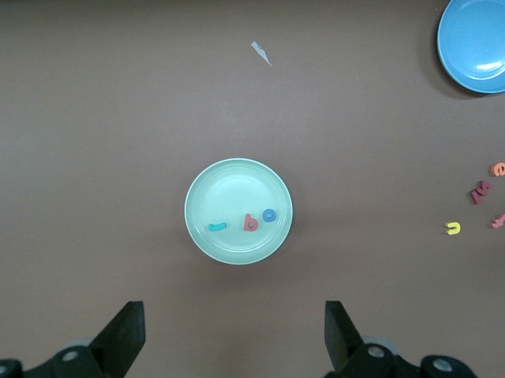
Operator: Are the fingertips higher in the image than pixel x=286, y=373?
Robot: Yes.
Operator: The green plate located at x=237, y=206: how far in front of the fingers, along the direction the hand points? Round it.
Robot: Approximately 16in.
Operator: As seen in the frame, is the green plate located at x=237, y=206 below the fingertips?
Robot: No.
